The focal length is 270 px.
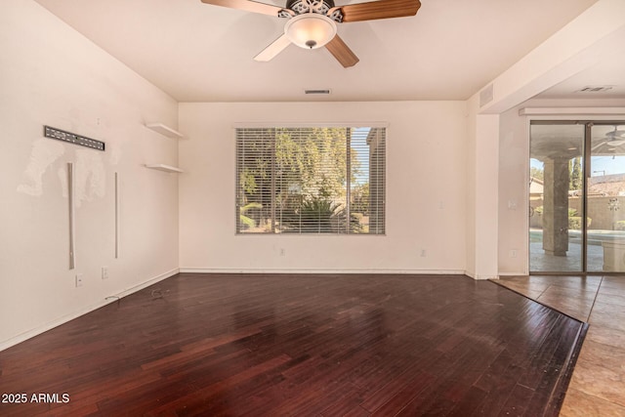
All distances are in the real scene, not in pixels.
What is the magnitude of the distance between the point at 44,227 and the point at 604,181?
7391 millimetres

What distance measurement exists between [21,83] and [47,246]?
4.44 feet

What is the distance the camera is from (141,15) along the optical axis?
2.43 meters

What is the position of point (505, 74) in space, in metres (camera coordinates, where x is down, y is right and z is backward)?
(-1.66, 2.39, -3.39)

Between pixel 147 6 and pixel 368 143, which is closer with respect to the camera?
pixel 147 6

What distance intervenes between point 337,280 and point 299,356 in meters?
2.14

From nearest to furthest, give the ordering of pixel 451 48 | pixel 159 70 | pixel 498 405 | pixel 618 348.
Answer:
pixel 498 405
pixel 618 348
pixel 451 48
pixel 159 70

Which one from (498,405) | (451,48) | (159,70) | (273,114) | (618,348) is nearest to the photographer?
(498,405)

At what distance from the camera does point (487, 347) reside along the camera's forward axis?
216cm

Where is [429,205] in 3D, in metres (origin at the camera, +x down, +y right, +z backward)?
(-0.05, 1.91, -4.48)

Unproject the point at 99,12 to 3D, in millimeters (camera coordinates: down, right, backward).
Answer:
(-1722, -1871, -2396)

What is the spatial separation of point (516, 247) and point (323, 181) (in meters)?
3.26

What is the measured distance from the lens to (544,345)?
2207 millimetres

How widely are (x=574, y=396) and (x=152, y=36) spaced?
4.38 m

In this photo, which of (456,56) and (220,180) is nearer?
(456,56)

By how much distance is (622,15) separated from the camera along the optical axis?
79.6 inches

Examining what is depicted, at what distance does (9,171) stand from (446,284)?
4.80 meters

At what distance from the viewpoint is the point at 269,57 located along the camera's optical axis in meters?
2.54

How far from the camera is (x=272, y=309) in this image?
9.62 ft

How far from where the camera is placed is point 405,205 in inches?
176

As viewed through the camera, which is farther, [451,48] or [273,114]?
[273,114]

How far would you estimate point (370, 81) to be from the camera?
3723 millimetres

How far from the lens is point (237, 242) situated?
14.9 feet
